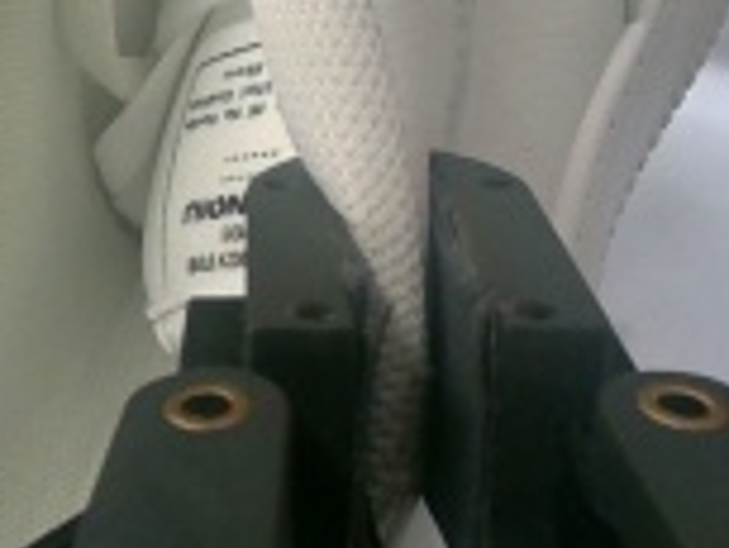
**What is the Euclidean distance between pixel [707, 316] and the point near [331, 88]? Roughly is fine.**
It comes to 0.28m.

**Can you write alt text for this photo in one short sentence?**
A dark two-jawed gripper holds a piece of pale, textured material.

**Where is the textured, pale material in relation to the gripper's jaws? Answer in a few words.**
Between the two jaws

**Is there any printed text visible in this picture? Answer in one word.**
Yes

